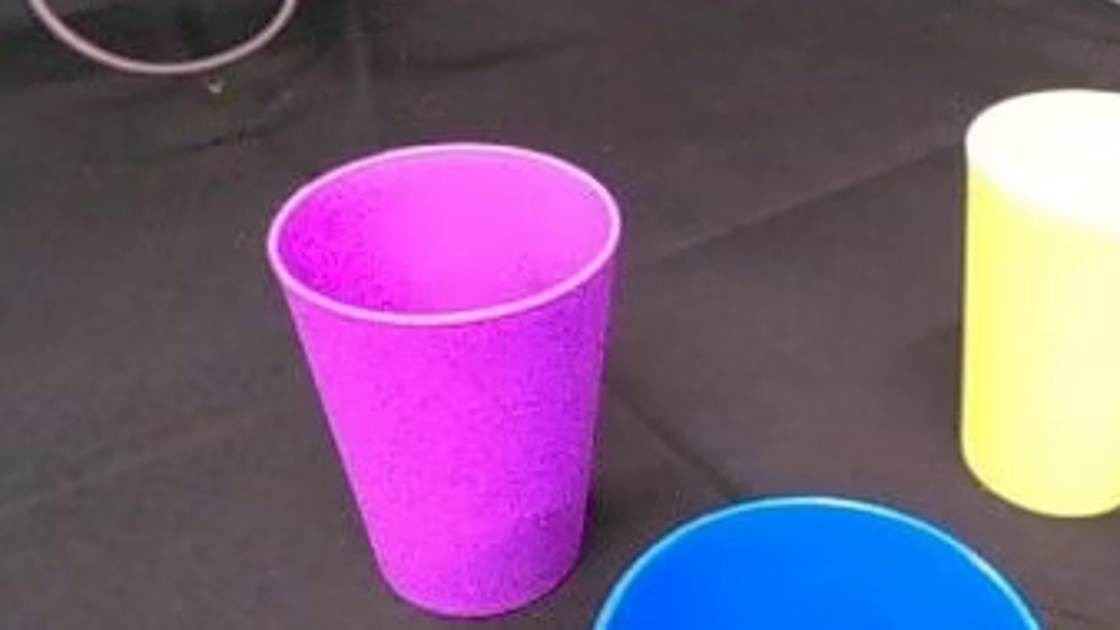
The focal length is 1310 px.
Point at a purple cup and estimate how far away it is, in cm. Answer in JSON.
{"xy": [442, 270], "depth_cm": 27.7}
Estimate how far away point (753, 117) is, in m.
0.47
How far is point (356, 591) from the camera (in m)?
0.28
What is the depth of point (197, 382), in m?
0.33
